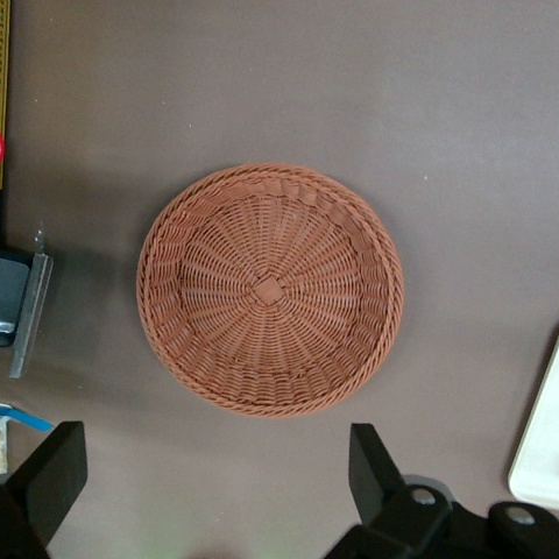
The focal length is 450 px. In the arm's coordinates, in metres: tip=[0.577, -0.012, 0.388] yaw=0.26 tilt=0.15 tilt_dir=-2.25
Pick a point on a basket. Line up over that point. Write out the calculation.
Basket: pixel (271, 290)
Going straight down, the gripper lands at: (281, 249)
Offset right in the picture ≈ -0.011 m
Offset up in the picture ≈ -0.050 m
Picture right, in the arm's axes = (cos(yaw), sin(yaw)) = (cos(0.26), sin(0.26)) = (0.966, 0.257)
Picture up, in the arm's axes = (-sin(yaw), cos(yaw)) = (-0.257, 0.966)
Move = offset right × picture right + offset up × picture up = -0.011 × (0.966, 0.257) + (-0.050) × (-0.257, 0.966) = (0.002, -0.051) m
New position = tip + move = (0.577, -0.012) + (0.002, -0.051) = (0.579, -0.063) m
Distance to move = √(0.002² + (-0.051)²) = 0.051 m
Already lined up (within 0.02 m)? 0.051 ≥ 0.02, so no
